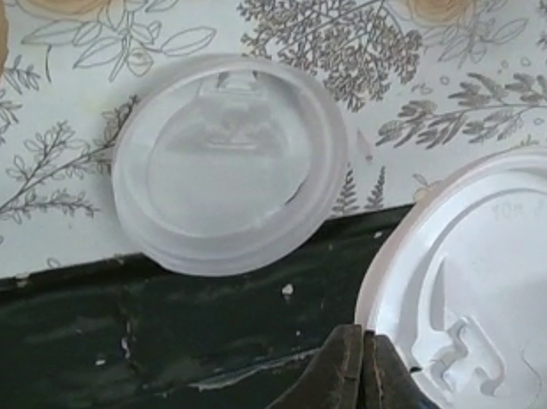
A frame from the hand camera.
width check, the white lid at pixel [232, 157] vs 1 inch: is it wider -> yes
